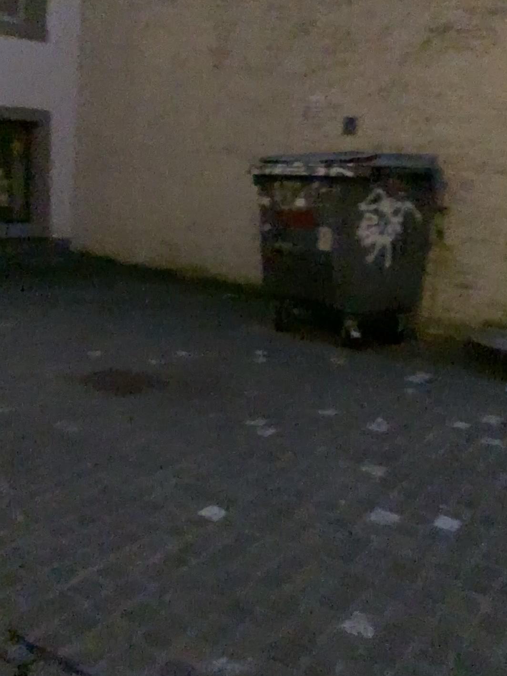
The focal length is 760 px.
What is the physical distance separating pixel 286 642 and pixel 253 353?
9.46ft

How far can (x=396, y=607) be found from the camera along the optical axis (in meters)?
2.35

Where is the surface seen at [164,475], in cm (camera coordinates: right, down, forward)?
(-38, 58, 326)

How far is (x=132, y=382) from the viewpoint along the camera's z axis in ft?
14.4

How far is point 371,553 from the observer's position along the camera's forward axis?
2.65 meters

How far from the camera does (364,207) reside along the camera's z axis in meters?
4.87

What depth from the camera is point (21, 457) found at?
135 inches

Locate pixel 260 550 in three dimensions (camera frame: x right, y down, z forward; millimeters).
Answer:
(26, 740, 2683)

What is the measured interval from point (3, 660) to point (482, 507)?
1.79m

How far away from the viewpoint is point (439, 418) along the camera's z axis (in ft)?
12.7

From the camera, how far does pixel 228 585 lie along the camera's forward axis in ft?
8.12

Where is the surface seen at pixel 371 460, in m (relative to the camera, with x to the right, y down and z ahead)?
(0.53, 0.55, 3.40)

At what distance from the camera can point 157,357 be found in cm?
490

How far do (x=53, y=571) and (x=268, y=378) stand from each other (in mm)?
2146

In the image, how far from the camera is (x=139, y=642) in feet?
7.25
